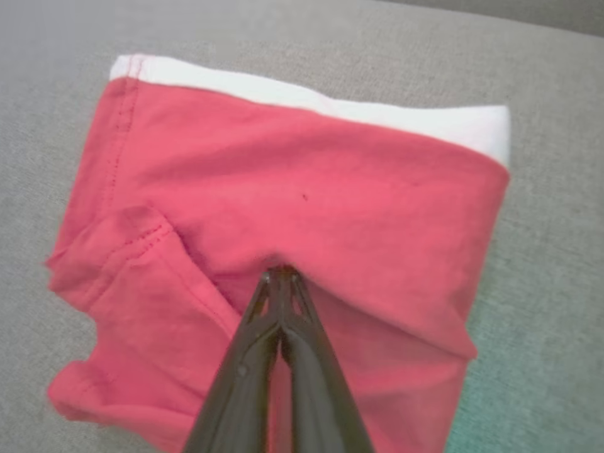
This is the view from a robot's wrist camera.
Query: Is the garment at <314, 176> or is the point at <70, 347> the farther one from the camera? Tell me briefly.
Result: The point at <70, 347>, I'd say.
Query: Is the point at <27, 56> or is the point at <355, 178> the farther one from the camera? Tell me briefly.
Result: The point at <27, 56>, I'd say.
Query: Is the point at <491, 89> or is the point at <589, 246> the farther one from the camera? Tell me briefly.
Result: The point at <491, 89>, I'd say.
Query: Is the point at <510, 87> or is the point at <355, 243> the farther one from the camera? Tell me briefly.
Result: The point at <510, 87>, I'd say.
Query: In three-dimensional space, how far apart are the point at <510, 87> and the garment at <314, 176>? A rough figure will do. Tell me briefly.
Result: 14 cm or so.
